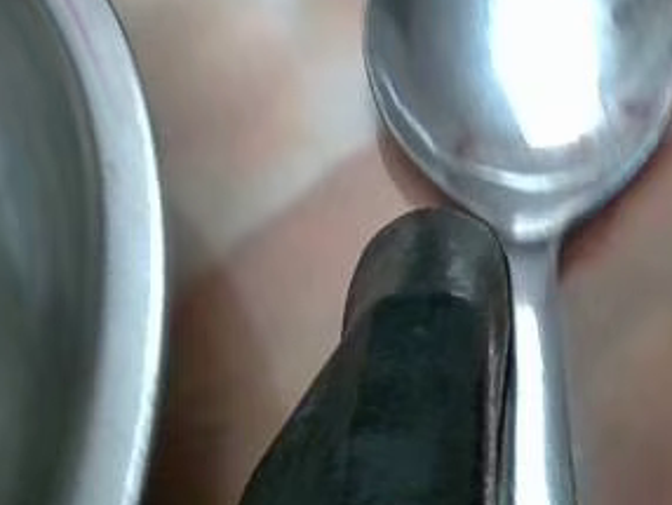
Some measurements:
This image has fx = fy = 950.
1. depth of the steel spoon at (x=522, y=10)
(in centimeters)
11.2 centimeters.
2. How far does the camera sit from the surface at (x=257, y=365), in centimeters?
9.9 centimeters.
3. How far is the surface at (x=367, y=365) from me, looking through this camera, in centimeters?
6.9 centimeters.
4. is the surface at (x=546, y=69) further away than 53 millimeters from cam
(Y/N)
Y.
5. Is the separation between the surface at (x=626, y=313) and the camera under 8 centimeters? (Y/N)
N.
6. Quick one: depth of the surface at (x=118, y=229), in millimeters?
78 millimeters.
